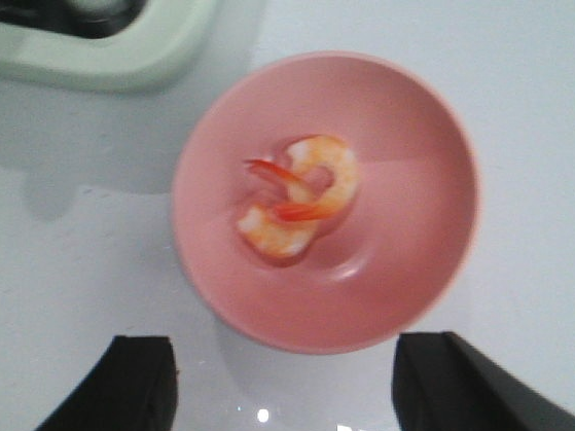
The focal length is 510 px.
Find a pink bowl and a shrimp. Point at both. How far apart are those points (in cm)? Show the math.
Pink bowl: pixel (371, 275), depth ~ 25.7 cm
Shrimp: pixel (325, 151), depth ~ 26.8 cm
Gap in the image plane ~ 6.8 cm
Depth gap = 26.8 - 25.7 = 1.1 cm
Total distance = sqrt(gap in the image plane**2 + depth gap**2) = sqrt(6.8**2 + 1.1**2) = 6.9 cm
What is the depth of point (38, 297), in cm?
27.9
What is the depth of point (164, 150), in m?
0.293
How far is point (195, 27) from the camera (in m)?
0.247
